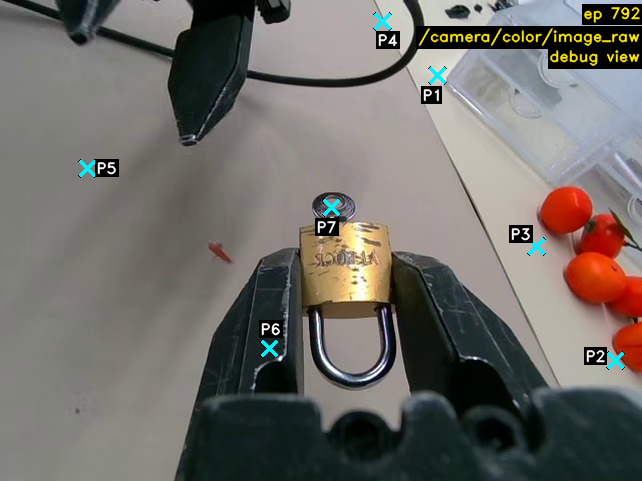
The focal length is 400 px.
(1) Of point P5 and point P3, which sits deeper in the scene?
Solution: point P3
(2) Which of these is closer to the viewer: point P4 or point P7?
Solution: point P7
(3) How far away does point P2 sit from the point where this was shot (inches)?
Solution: 11.5 inches
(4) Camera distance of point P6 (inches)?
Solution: 2.5 inches
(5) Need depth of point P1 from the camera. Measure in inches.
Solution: 17.0 inches
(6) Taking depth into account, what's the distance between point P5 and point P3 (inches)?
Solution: 13.1 inches
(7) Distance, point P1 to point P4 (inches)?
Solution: 3.6 inches
